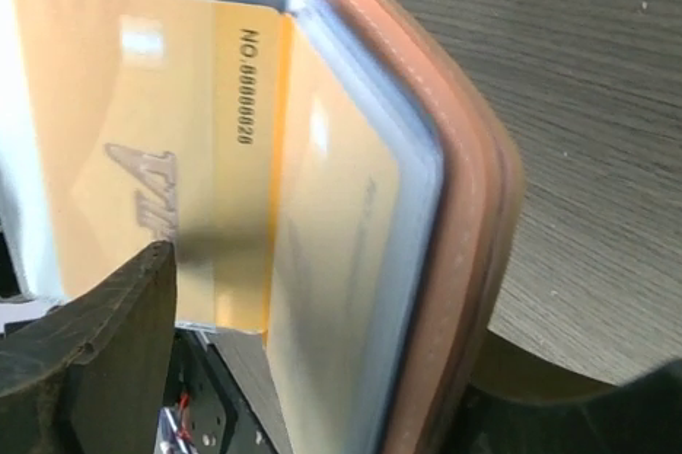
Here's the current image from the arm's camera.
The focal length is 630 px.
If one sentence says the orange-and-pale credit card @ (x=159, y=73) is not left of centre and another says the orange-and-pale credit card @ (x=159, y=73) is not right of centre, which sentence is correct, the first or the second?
the second

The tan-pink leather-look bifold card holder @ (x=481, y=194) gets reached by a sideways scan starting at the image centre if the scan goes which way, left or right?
right

